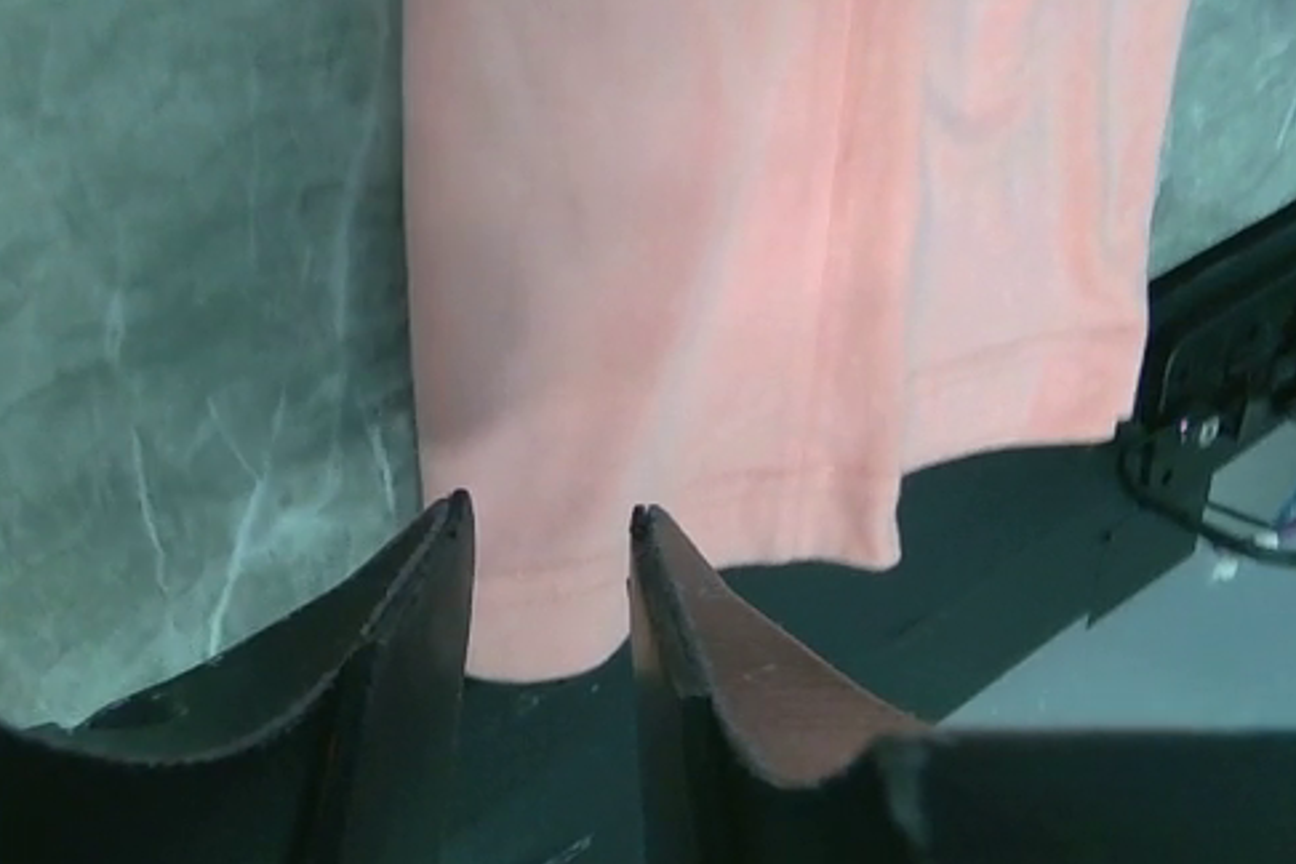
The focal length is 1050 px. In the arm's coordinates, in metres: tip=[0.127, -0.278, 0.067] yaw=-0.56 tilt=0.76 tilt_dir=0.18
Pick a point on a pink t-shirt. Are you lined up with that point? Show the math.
Pink t-shirt: pixel (782, 102)
Where the gripper would land if lowered straight down: (384, 398)
Gap right in the image ≈ 0.089 m
Gap up in the image ≈ 0.048 m
Image right, in the arm's axes = (cos(yaw), sin(yaw)) = (cos(-0.56), sin(-0.56)) = (0.847, -0.531)
Image up, in the arm's axes = (-sin(yaw), cos(yaw)) = (0.531, 0.847)
Move = gap right × image right + gap up × image up = 0.089 × (0.847, -0.531) + 0.048 × (0.531, 0.847) = (0.101, -0.007) m
Goal = tip + move = (0.127, -0.278) + (0.101, -0.007) = (0.228, -0.285) m
Length of the move = √(0.101² + (-0.007)²) = 0.101 m
Lined up (within 0.02 m)? 0.101 ≥ 0.02, so no
